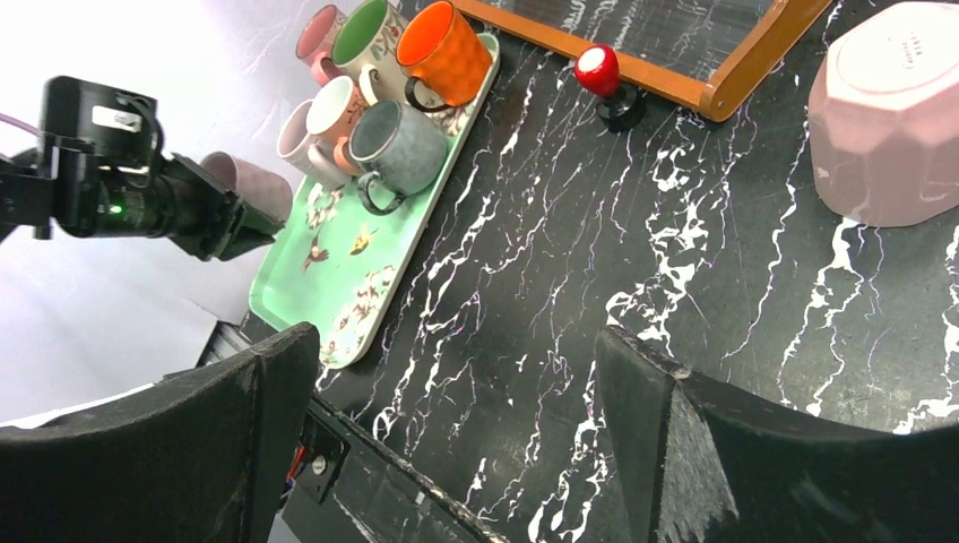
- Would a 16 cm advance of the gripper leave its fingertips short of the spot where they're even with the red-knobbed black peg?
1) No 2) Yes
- 2
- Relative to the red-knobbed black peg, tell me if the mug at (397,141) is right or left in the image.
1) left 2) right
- 1
